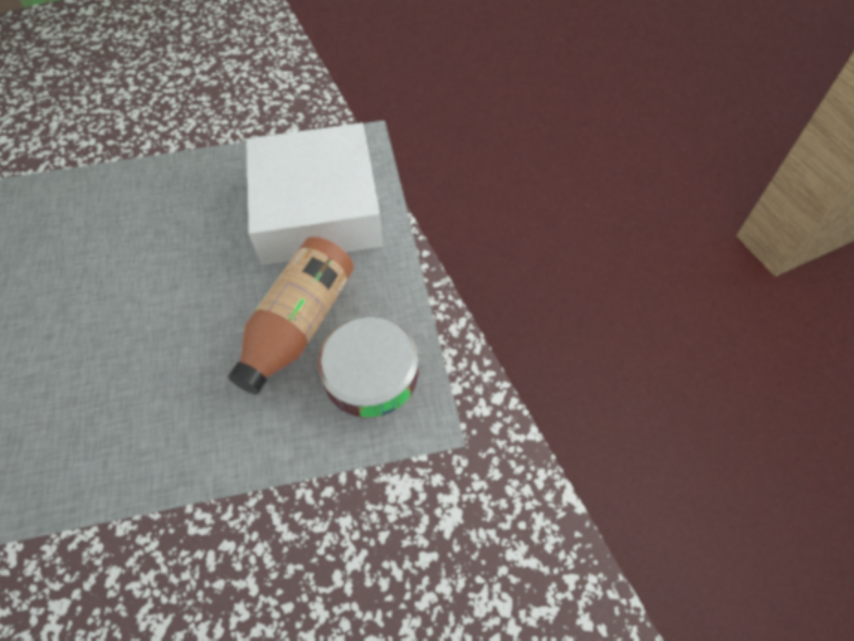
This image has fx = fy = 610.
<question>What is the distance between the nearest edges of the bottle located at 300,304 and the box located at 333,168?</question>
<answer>7mm</answer>
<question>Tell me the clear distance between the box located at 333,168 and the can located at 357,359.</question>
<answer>98mm</answer>
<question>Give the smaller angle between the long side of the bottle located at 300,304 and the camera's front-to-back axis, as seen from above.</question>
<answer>26 degrees</answer>
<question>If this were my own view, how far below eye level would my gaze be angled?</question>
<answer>59 degrees</answer>
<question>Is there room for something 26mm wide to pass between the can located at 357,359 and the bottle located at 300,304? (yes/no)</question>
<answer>no</answer>
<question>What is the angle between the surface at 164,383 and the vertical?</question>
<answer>90 degrees</answer>
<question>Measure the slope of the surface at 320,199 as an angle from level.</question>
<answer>0 degrees</answer>
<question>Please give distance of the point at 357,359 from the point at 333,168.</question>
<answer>212mm</answer>
